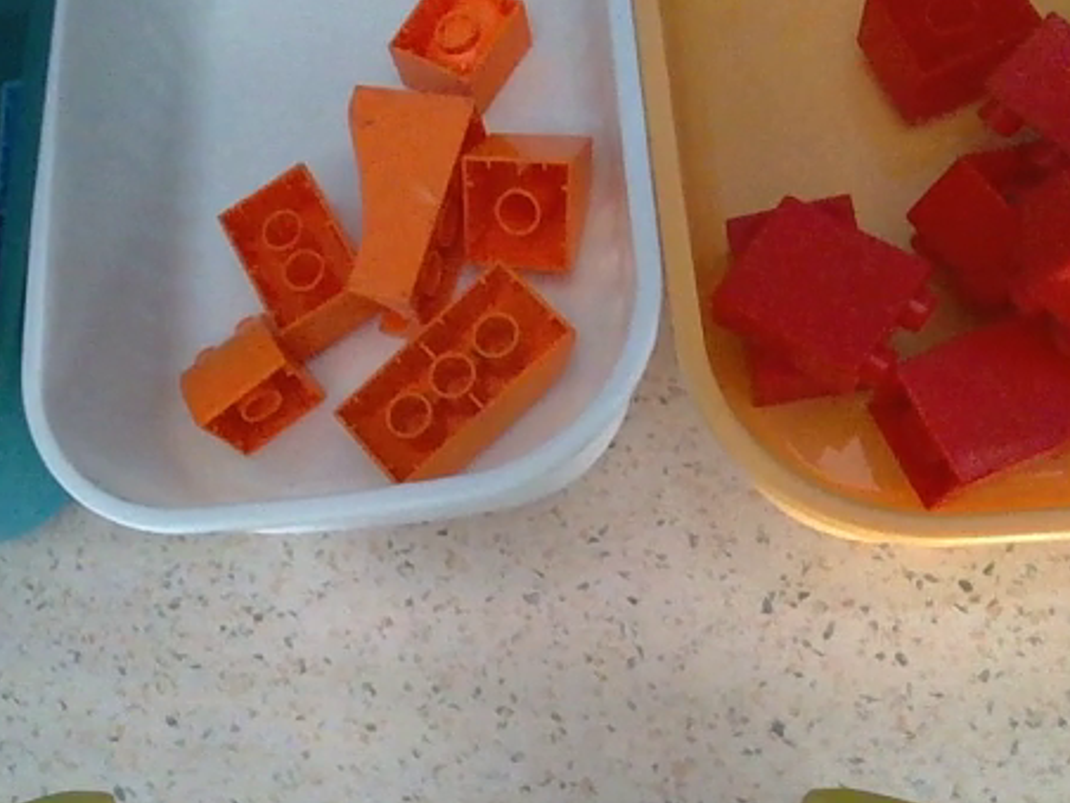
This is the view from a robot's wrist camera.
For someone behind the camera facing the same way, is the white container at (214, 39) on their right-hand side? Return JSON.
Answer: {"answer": "no"}
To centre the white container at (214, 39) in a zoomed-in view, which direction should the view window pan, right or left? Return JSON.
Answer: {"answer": "left"}
